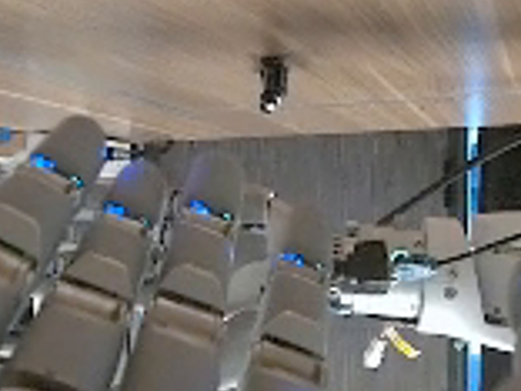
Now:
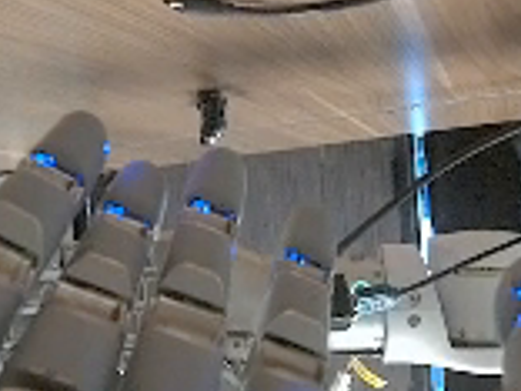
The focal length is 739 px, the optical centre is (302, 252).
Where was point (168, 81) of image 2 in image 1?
[234, 42]
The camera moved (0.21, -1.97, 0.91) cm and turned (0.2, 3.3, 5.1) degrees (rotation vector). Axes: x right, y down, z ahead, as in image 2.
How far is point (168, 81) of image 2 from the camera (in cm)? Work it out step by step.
Match in image 1: (234, 42)
Lens distortion: small, but non-square pixels can throw off triangulation
Estimated depth ≈ 50.6 cm
